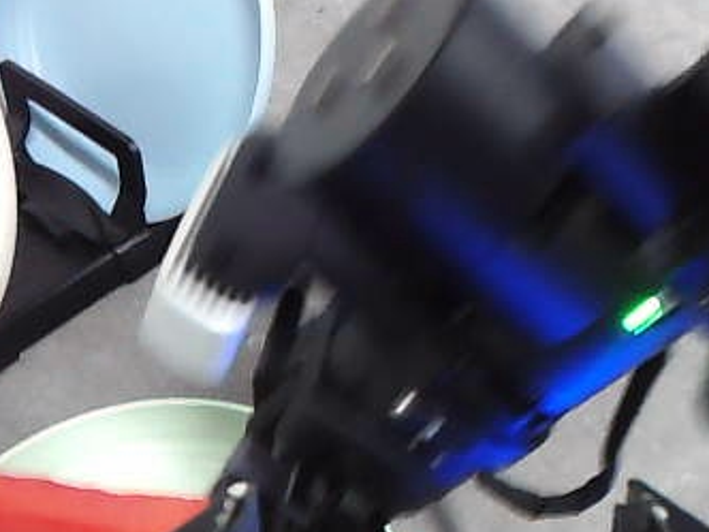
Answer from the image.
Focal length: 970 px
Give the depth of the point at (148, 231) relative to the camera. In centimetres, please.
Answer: Roughly 53.5 centimetres.
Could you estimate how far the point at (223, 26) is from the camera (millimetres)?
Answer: Around 515 millimetres.
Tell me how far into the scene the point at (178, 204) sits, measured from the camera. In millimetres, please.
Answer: Close to 528 millimetres.
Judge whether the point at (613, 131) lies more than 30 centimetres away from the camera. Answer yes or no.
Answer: no
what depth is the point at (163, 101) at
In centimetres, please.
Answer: 53.9 centimetres, roughly.
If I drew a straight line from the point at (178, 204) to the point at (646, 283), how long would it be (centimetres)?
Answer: Just about 35.3 centimetres.
